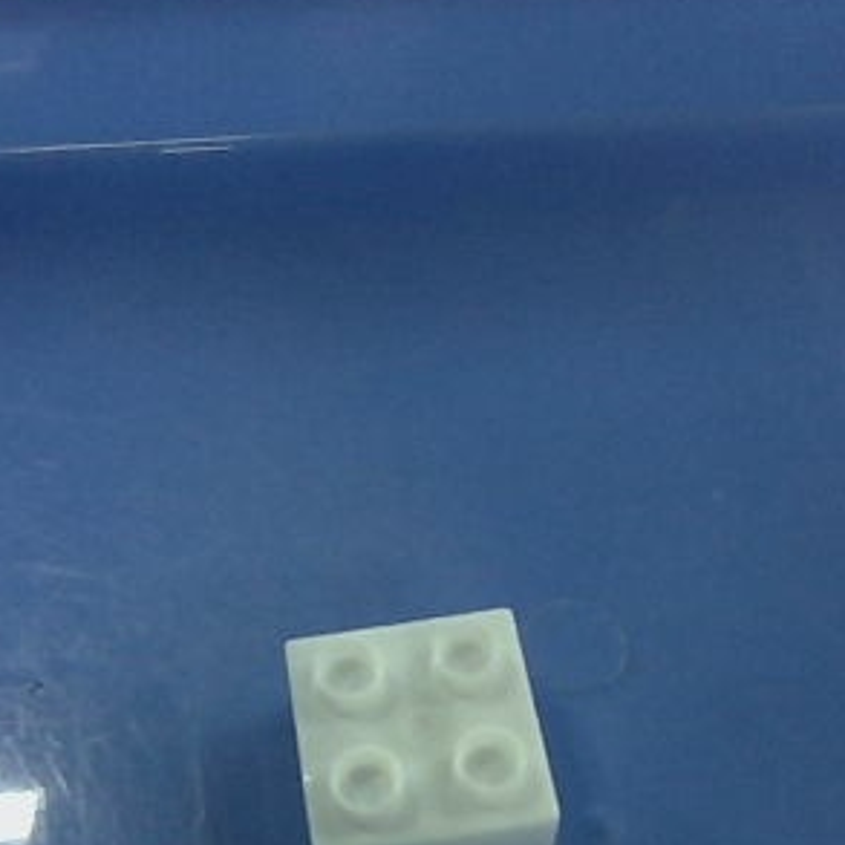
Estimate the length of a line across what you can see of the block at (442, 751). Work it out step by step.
True span: about 3.1 cm
Opposite edges: (303, 772), (540, 737)
Span in the image = sqrt((540 - 303)^2 + (772 - 737)^2) = 240 px
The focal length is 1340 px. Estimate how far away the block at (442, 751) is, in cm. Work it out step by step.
Depth = focal length * true span / span in the image = 1340 * 3.1 / 240 = 17.3 cm
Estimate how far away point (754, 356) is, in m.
0.233
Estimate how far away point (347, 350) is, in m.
0.233
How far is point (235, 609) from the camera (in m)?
0.208
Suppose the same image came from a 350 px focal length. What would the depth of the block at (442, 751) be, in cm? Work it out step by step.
Depth = focal length * true span / span in the image = 350 * 3.1 / 240 = 4.5 cm
